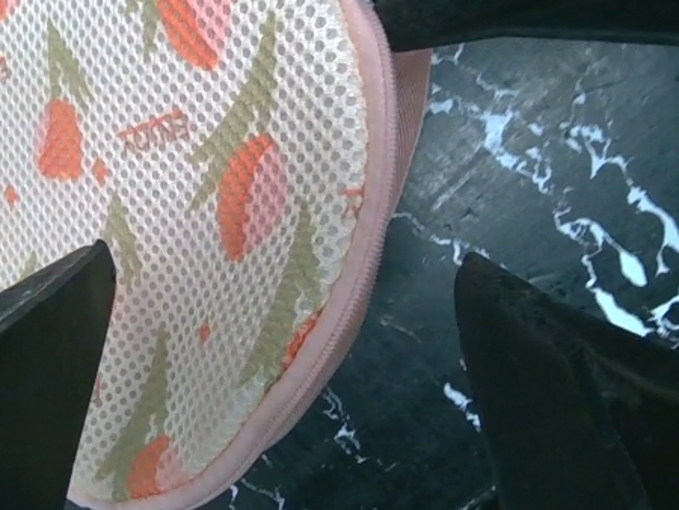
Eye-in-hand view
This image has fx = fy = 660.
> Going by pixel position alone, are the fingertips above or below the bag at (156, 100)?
Below
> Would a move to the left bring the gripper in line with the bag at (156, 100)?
Yes
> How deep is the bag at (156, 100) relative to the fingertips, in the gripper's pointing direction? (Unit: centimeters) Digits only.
3.8
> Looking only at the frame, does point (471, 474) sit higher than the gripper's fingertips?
No
